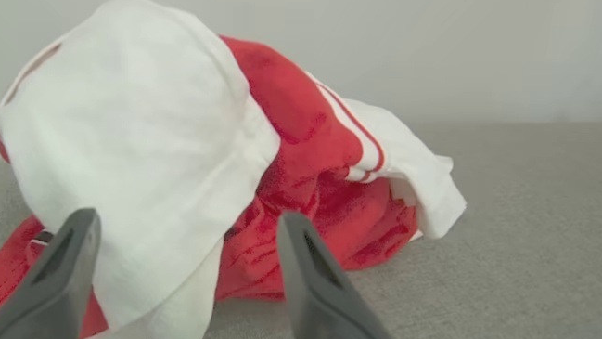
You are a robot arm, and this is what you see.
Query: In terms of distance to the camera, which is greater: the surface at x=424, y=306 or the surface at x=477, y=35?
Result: surface at x=477, y=35
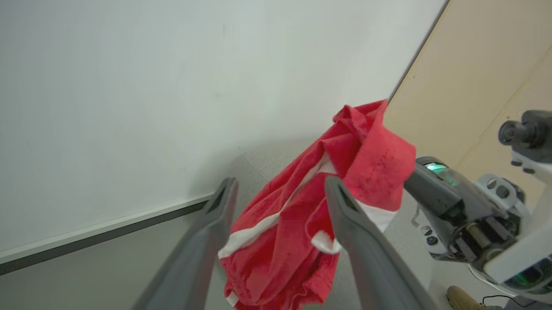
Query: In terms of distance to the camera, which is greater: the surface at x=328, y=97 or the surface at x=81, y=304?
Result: surface at x=328, y=97
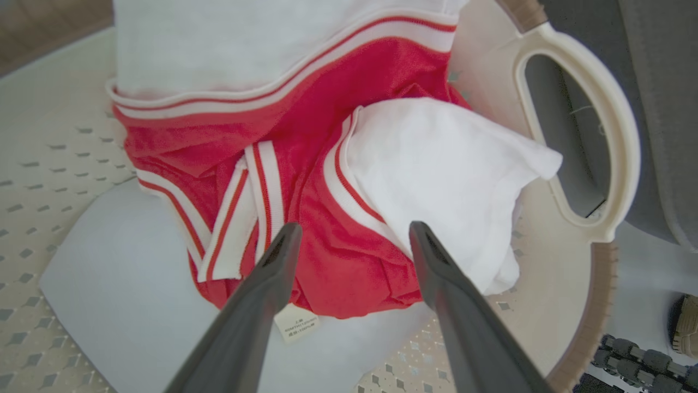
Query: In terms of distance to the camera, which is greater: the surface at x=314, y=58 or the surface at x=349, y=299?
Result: surface at x=349, y=299
